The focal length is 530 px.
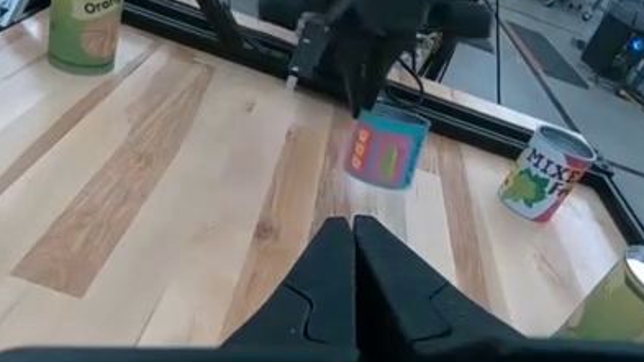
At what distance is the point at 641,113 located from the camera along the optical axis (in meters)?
4.169

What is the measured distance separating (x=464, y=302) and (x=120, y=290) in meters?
0.309

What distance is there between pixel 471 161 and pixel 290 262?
33.2 cm

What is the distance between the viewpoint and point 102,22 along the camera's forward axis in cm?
50.2

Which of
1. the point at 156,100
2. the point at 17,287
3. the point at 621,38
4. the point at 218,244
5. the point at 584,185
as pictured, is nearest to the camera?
the point at 17,287

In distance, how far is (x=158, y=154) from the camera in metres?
0.465

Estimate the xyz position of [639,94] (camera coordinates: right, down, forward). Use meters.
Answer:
(2.615, -0.721, 4.483)

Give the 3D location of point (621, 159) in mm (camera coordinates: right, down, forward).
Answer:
(1780, -131, 3253)

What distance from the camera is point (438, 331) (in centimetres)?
6.4

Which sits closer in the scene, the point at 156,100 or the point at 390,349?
the point at 390,349

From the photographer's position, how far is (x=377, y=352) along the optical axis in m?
0.079

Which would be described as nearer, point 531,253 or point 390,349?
point 390,349

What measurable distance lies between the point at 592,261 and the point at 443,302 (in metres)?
0.561

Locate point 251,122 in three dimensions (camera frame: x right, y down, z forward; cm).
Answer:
(-7.6, -6.3, 56.3)

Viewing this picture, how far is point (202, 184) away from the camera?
452 millimetres

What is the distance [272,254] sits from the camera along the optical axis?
413 mm

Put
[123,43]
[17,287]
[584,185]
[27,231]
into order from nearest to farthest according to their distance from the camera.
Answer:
[17,287] → [27,231] → [123,43] → [584,185]

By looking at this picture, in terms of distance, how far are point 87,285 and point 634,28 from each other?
5.054 meters

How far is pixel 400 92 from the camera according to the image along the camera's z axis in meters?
0.718

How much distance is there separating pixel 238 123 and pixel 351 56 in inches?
6.77

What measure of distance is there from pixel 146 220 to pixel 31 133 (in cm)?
13.4

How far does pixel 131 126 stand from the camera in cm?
48.3

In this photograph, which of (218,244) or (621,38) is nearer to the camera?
(218,244)
